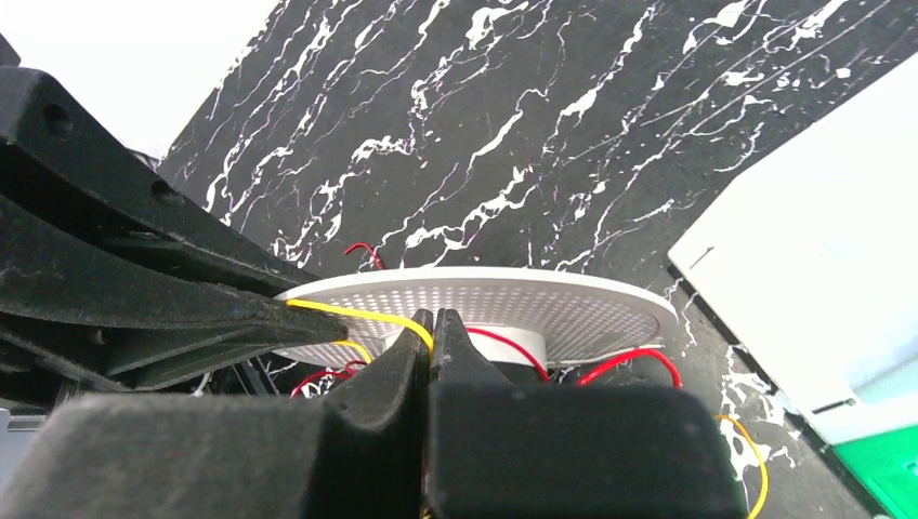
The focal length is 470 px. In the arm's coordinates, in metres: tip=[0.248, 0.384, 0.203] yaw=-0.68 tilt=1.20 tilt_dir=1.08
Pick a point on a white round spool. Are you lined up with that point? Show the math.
White round spool: pixel (591, 316)
Going straight down, the gripper lands at: (494, 338)
Offset right in the image ≈ 0.040 m
Offset up in the image ≈ 0.006 m
Image right, in the arm's axes = (cos(yaw), sin(yaw)) = (cos(-0.68), sin(-0.68)) = (0.778, -0.629)
Image up, in the arm's axes = (-sin(yaw), cos(yaw)) = (0.629, 0.778)
Move = offset right · image right + offset up · image up = 0.040 · (0.778, -0.629) + 0.006 · (0.629, 0.778) = (0.035, -0.020) m
Goal = tip + move = (0.248, 0.384) + (0.035, -0.020) = (0.283, 0.364) m
Length of the move = √(0.035² + (-0.020)²) = 0.040 m
Lined up (within 0.02 m)? 0.040 ≥ 0.02, so no
